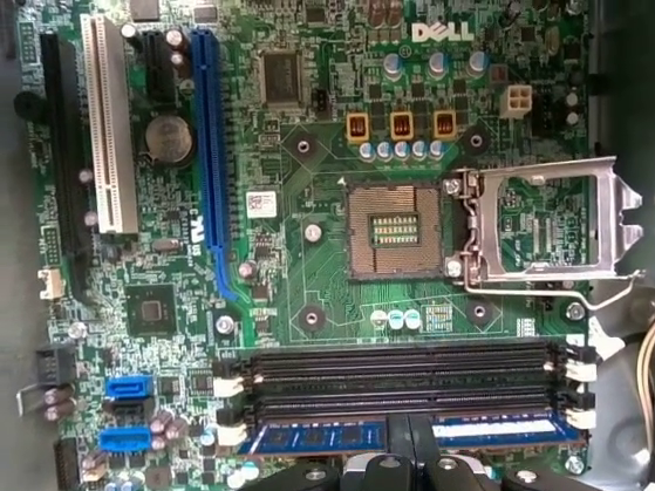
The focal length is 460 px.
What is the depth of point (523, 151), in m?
0.201
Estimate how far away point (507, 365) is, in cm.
20.5
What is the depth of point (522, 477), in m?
0.107
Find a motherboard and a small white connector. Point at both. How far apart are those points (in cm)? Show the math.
Motherboard: at (256, 217), depth ≈ 20.3 cm
Small white connector: at (50, 275), depth ≈ 20.1 cm
Difference across the image ≈ 9.4 cm
Depth difference = 20.3 - 20.1 = 0.2 cm
Straight-line distance = √(difference across the image² + depth difference²) = √(9.4² + 0.2²) = 9.4 cm
